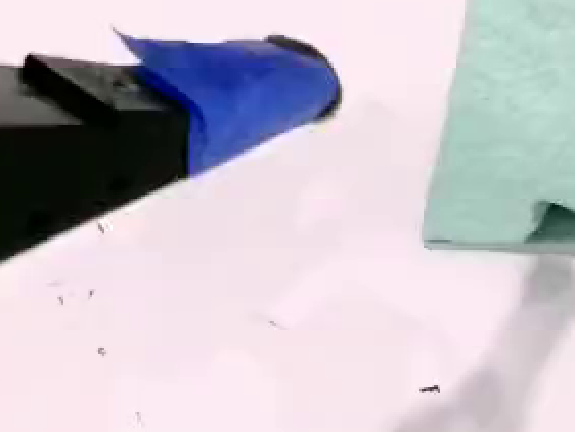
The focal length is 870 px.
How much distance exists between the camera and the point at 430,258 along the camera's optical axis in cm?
22.3

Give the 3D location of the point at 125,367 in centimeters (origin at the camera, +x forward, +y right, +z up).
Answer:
(29.8, -4.9, -5.1)

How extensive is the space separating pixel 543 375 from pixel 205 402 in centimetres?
11.0

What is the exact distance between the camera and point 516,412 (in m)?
0.197

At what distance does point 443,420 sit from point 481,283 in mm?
35

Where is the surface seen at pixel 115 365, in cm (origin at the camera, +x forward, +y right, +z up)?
(30.2, -5.2, -5.1)

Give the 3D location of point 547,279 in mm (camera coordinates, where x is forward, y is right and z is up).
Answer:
(197, 59, -16)

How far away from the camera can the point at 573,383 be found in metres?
0.188

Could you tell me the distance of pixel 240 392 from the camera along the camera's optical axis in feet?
0.855

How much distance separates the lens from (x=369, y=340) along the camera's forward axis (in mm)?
232

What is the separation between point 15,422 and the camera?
1.080ft

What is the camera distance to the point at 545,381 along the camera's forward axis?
0.193 meters

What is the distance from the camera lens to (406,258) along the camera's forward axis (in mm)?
228

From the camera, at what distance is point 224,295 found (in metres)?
0.275

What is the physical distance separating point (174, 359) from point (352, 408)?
73 mm
